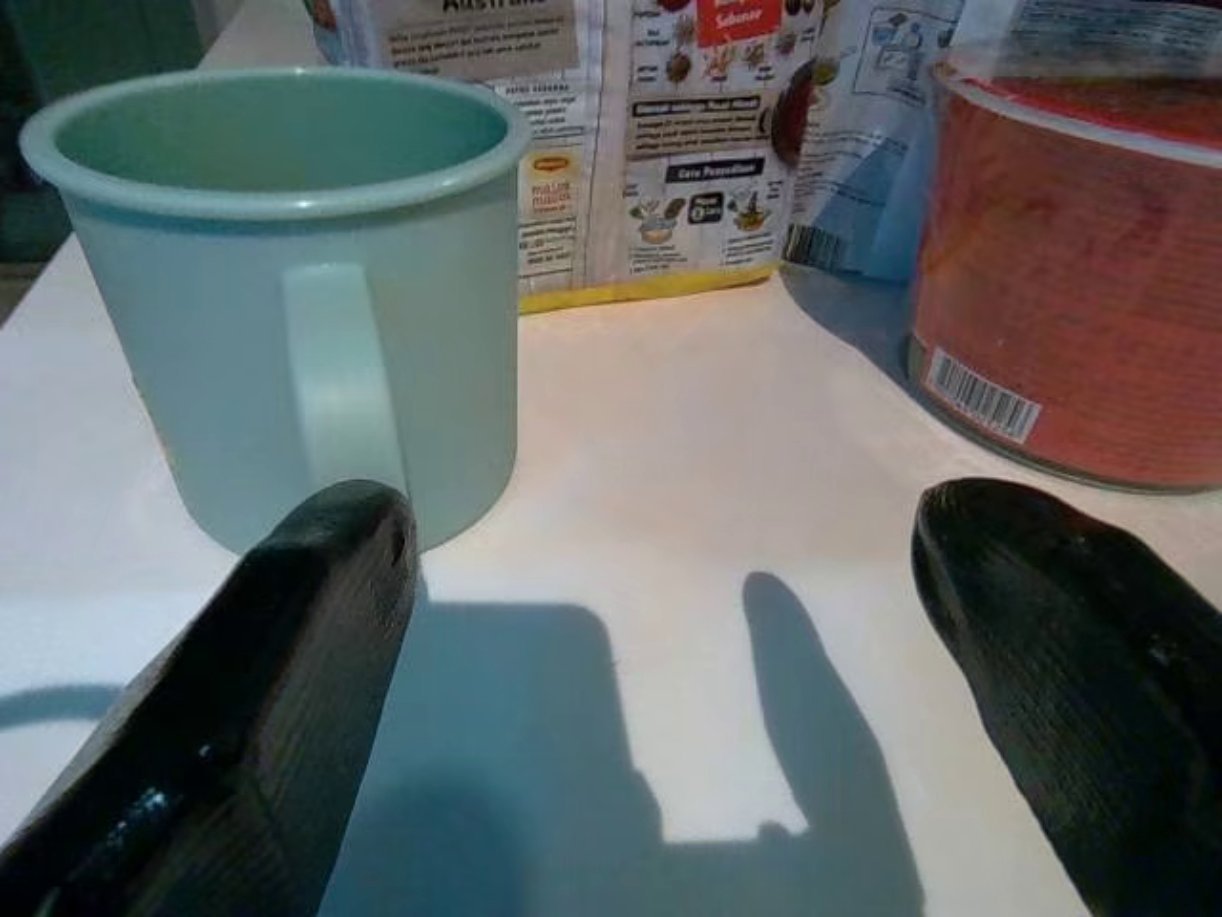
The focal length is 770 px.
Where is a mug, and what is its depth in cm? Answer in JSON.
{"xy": [287, 289], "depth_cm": 11.2}
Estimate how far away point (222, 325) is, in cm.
11.7
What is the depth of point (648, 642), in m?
0.145
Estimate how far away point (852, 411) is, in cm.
21.2
